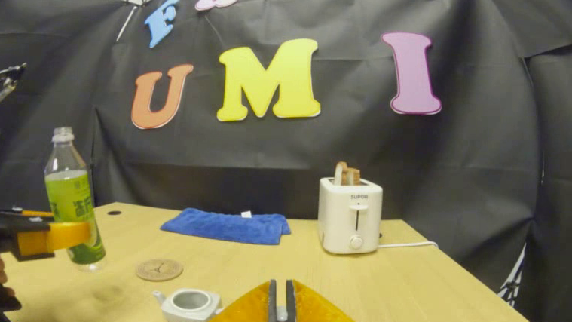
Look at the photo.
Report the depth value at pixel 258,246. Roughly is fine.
Roughly 53 centimetres
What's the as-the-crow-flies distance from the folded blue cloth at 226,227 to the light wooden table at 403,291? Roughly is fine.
Roughly 49 centimetres
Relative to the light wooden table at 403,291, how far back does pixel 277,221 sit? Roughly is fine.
Roughly 41 centimetres
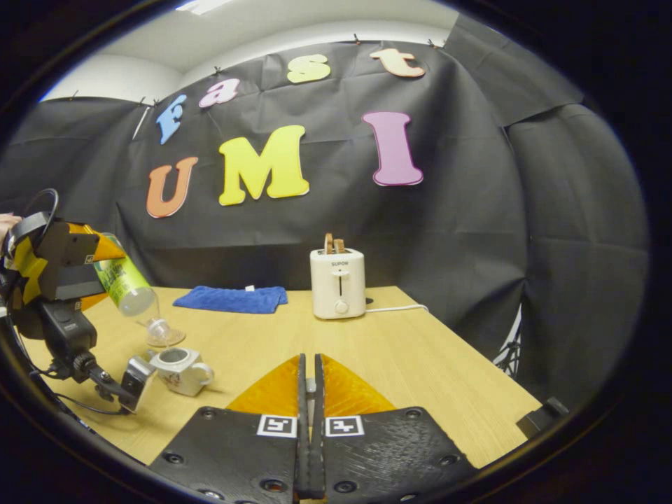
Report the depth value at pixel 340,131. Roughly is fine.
Roughly 67 centimetres
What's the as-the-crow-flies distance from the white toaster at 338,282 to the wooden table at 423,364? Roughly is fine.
Roughly 27 centimetres
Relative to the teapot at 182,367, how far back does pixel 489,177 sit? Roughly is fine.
Roughly 38 centimetres
